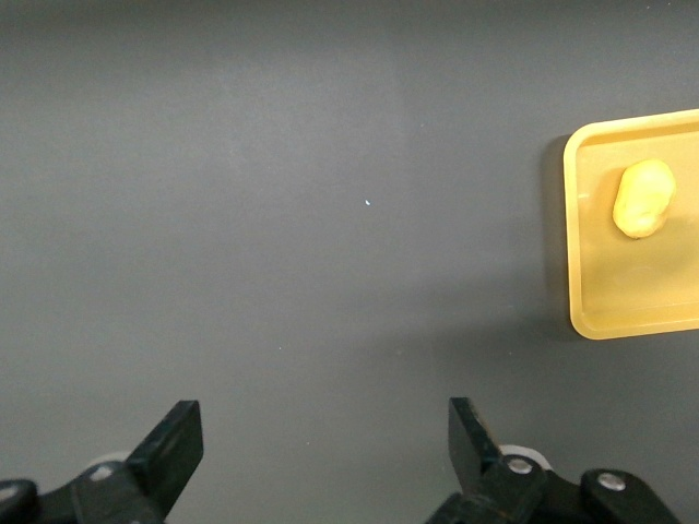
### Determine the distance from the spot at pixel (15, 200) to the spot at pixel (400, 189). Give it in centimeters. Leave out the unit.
49.8

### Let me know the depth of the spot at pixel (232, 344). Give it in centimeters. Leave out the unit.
57.1

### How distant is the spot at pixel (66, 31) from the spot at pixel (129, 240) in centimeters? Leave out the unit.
26.1

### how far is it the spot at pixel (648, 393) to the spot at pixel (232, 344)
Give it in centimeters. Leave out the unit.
56.5

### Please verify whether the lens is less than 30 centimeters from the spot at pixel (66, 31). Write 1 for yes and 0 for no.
0

